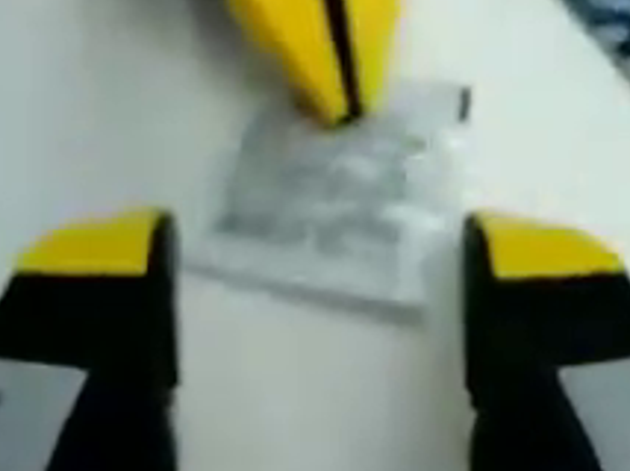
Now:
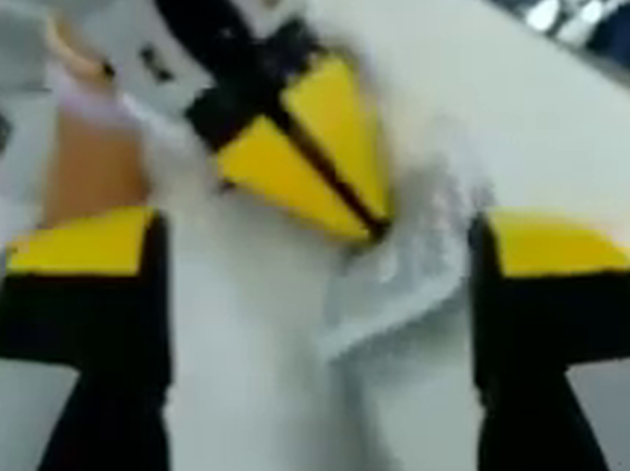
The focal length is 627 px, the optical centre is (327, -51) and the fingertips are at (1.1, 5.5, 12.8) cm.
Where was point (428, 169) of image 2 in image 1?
[418, 90]
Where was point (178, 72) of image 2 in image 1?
out of view
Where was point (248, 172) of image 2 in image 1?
out of view
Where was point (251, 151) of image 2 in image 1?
out of view
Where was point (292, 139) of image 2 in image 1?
out of view
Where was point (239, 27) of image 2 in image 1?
out of view
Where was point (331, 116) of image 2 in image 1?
out of view
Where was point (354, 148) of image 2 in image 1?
[376, 22]
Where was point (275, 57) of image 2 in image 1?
out of view
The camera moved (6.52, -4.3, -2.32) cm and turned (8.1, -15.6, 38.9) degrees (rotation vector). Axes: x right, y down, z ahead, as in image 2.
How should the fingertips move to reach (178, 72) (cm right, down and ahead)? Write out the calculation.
Match in image 1: out of view, so can't triangulate
Estimated depth ~ 20.2 cm
Right of the camera ~ -5.0 cm
Down from the camera ~ 4.1 cm
Offset = (right, down, depth) - fingertips = (-5.0, 4.1, 20.2) - (1.1, 5.5, 12.8) = (-6.1, -1.4, 7.4) cm
Between the fingers? no
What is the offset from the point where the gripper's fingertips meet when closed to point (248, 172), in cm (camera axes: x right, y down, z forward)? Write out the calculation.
Match in image 1: out of view, so can't triangulate
Estimated depth ~ 17.2 cm
Right of the camera ~ -2.3 cm
Down from the camera ~ 6.4 cm
Offset = (right, down, depth) - fingertips = (-2.3, 6.4, 17.2) - (1.1, 5.5, 12.8) = (-3.4, 0.9, 4.4) cm
Between the fingers? no
